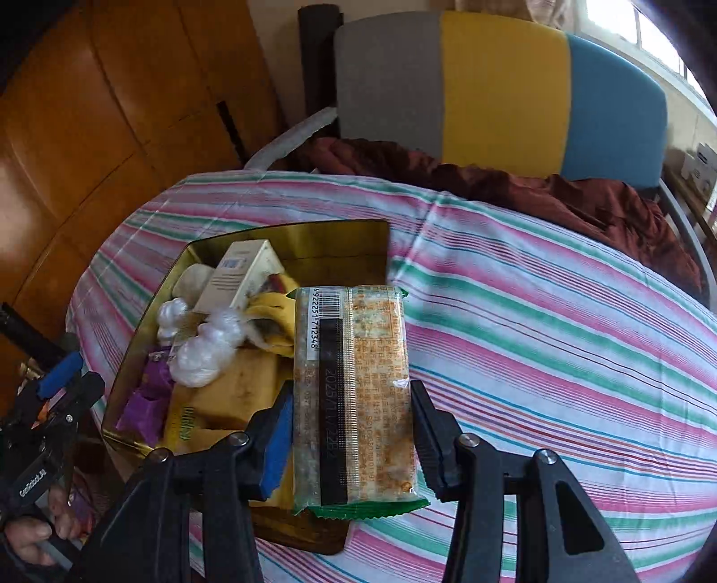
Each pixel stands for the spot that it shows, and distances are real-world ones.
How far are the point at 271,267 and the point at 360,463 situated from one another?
0.777 ft

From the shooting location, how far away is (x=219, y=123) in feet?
2.798

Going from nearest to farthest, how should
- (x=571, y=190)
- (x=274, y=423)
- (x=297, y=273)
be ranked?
(x=274, y=423), (x=297, y=273), (x=571, y=190)

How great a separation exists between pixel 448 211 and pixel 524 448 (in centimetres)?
28.9

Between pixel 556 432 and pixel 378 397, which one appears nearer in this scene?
pixel 378 397

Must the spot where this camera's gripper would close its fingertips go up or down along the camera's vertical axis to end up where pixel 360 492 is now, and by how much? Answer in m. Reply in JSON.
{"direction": "down", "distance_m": 0.031}

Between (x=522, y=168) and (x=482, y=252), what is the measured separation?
0.623 meters

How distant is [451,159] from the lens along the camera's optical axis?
740 millimetres

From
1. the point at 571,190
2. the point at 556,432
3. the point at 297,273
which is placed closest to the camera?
the point at 556,432

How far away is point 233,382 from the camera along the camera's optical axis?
206mm

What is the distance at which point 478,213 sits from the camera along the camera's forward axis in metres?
0.316

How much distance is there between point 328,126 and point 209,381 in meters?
0.931

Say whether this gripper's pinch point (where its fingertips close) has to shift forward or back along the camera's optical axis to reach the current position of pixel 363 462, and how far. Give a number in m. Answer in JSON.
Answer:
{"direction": "back", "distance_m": 0.036}

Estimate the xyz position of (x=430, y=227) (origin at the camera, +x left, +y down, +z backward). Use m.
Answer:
(-0.096, -0.105, -0.320)

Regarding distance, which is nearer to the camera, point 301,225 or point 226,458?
point 226,458

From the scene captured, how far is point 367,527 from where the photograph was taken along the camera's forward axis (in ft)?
0.519

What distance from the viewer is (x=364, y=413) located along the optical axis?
0.102 metres

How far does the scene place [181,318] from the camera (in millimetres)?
272

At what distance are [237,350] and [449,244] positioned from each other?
255 millimetres

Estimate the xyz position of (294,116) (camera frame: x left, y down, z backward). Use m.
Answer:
(0.299, -1.001, -1.124)

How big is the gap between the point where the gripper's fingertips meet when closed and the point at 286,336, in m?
0.113

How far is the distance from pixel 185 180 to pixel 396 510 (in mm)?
874

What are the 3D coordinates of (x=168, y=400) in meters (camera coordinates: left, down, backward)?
(0.196, 0.093, -0.235)

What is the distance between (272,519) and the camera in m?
0.170

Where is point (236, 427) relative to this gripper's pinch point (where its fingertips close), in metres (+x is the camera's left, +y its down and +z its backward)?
(0.092, 0.053, -0.060)

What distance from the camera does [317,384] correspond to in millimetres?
106

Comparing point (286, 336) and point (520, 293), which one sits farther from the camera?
point (520, 293)
